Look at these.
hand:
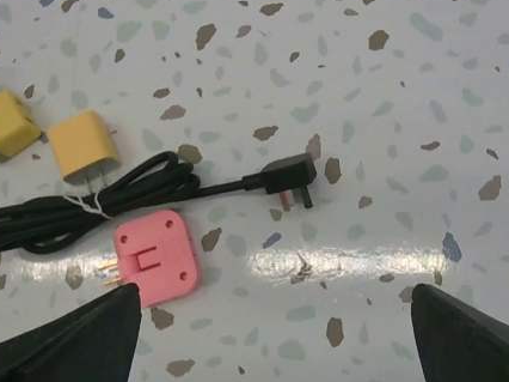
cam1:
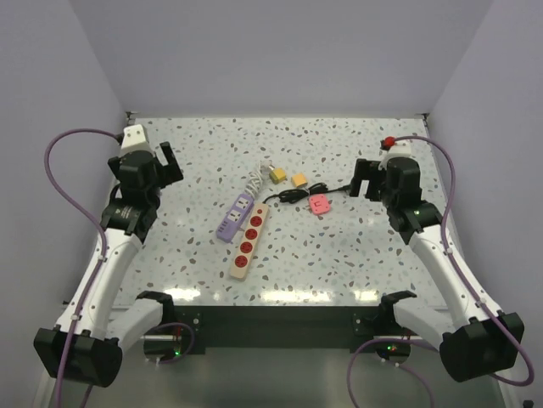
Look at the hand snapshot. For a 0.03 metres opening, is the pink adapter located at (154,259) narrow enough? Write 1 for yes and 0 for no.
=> 0
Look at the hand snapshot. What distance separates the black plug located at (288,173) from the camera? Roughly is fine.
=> ~0.32 metres
